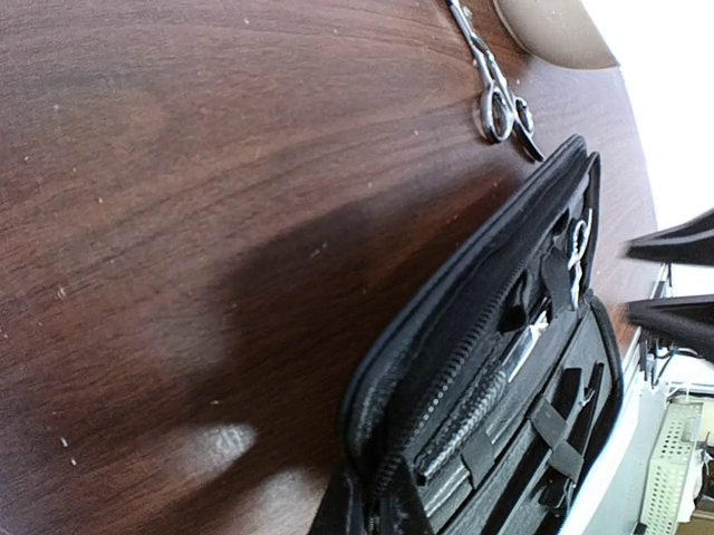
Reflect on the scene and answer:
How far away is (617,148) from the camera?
0.351m

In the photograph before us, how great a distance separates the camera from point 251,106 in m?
0.102

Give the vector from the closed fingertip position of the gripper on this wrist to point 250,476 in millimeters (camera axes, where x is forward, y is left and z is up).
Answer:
(4, 36, -6)

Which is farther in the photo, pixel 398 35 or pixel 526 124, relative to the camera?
pixel 526 124

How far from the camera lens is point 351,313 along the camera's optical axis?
12.2 centimetres

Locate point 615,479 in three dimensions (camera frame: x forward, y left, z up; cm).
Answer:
(33.4, -29.5, -23.8)

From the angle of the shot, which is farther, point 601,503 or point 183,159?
point 601,503

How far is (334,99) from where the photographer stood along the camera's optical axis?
4.73 inches

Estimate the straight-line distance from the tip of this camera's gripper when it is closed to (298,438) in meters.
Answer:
0.027

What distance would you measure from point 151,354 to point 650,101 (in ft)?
2.437

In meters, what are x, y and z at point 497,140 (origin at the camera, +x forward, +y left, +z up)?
(0.177, -0.067, 0.071)

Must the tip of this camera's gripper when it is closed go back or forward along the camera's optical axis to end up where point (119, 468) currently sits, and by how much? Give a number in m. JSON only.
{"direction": "back", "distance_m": 0.018}

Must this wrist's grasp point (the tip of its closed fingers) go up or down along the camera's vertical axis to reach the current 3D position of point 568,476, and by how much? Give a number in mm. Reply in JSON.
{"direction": "down", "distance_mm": 63}

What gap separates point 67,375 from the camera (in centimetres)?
7.0

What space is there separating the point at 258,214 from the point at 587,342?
22.7 centimetres

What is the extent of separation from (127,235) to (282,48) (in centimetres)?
7.8

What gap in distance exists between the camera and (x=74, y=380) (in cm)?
7.1

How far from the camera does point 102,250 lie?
7.7cm

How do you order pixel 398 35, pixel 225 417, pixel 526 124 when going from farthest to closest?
pixel 526 124 > pixel 398 35 > pixel 225 417

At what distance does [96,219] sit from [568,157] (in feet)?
0.640

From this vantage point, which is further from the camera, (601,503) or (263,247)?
(601,503)

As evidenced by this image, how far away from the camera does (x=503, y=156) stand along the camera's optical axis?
0.184m

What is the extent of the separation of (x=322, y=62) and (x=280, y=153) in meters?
0.041

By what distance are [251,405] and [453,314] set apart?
6.3 cm

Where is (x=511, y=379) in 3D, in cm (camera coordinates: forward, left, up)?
(15.8, -6.6, -4.6)

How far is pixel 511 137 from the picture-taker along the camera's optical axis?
190mm

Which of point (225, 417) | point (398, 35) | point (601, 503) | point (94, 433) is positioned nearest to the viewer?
point (94, 433)
